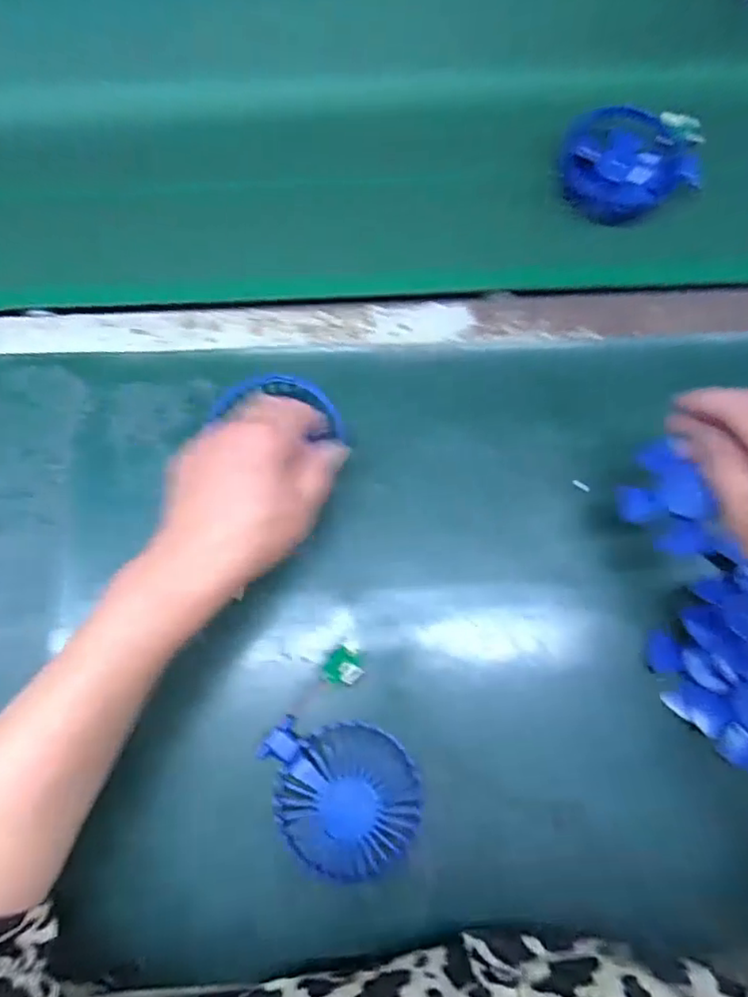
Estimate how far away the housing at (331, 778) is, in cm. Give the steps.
Opposite edges: (299, 697), (385, 872)
True span ~ 11.6 cm
Apparent span = sqrt((385 - 299)**2 + (872 - 697)**2) = 195 px
Focal length ~ 620 px
Distance from the camera = focal length * true span / apparent span = 620 * 11.6 / 195 = 36.9 cm
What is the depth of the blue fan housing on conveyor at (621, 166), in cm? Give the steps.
Opposite edges: (557, 166), (700, 166)
True span ~ 11.4 cm
Apparent span = 700 - 557 = 143 px
Distance from the camera = focal length * true span / apparent span = 620 * 11.4 / 143 = 49.4 cm
